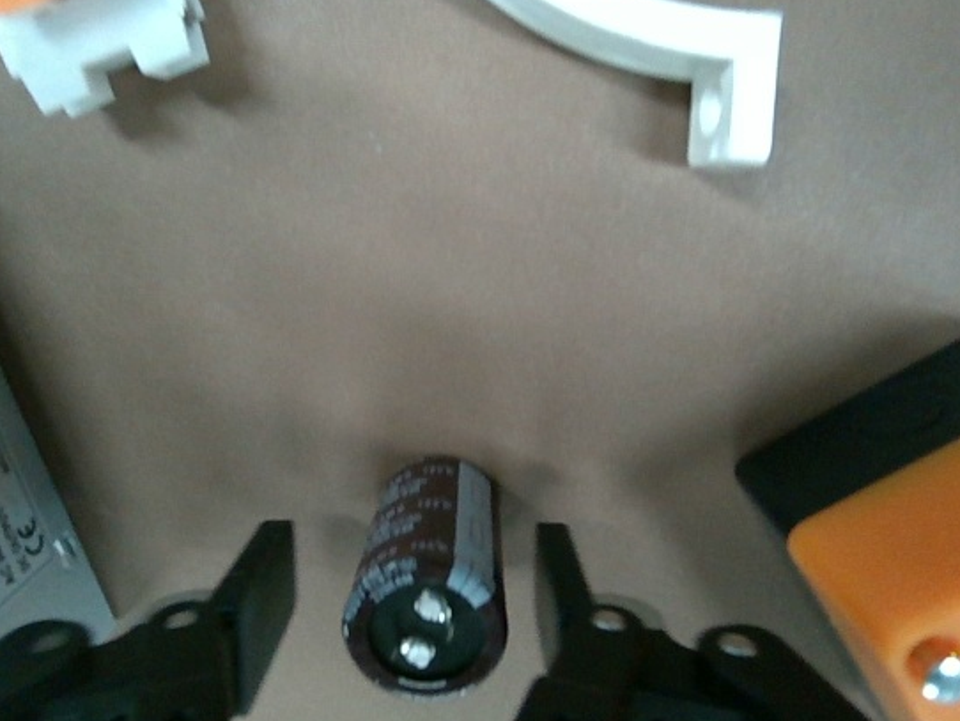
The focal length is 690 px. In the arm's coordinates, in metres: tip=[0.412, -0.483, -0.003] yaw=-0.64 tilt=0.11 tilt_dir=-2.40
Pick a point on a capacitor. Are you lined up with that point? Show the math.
Capacitor: pixel (424, 573)
Spot straight below the gripper: (412, 582)
Gap right in the picture ≈ 0.006 m
Gap up in the picture ≈ 0.028 m
Picture right, in the arm's axes = (cos(yaw), sin(yaw)) = (cos(-0.64), sin(-0.64)) = (0.802, -0.597)
Picture up, in the arm's axes = (-sin(yaw), cos(yaw)) = (0.597, 0.802)
Move = gap right · picture right + gap up · picture up = 0.006 · (0.802, -0.597) + 0.028 · (0.597, 0.802) = (0.022, 0.019) m
Goal = tip + move = (0.412, -0.483) + (0.022, 0.019) = (0.434, -0.464) m
Distance to move = √(0.022² + 0.019²) = 0.029 m
Lined up (within 0.02 m)? 0.029 ≥ 0.02, so no
